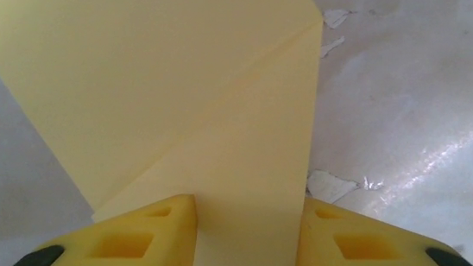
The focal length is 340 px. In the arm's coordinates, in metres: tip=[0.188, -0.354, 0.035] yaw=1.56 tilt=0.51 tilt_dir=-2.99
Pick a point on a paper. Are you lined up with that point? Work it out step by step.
Paper: at (147, 26)
Where the gripper would land: (243, 212)
Offset right in the picture ≈ -0.036 m
Offset up in the picture ≈ 0.056 m
Picture right, in the arm's axes = (cos(yaw), sin(yaw)) = (cos(1.56), sin(1.56)) = (0.011, 1.000)
Picture up, in the arm's axes = (-sin(yaw), cos(yaw)) = (-1.000, 0.011)
Move = offset right × picture right + offset up × picture up = -0.036 × (0.011, 1.000) + 0.056 × (-1.000, 0.011) = (-0.056, -0.035) m
Goal = tip + move = (0.188, -0.354) + (-0.056, -0.035) = (0.132, -0.389) m
Distance to move = √((-0.056)² + (-0.035)²) = 0.066 m
Lined up (within 0.02 m)? 0.066 ≥ 0.02, so no
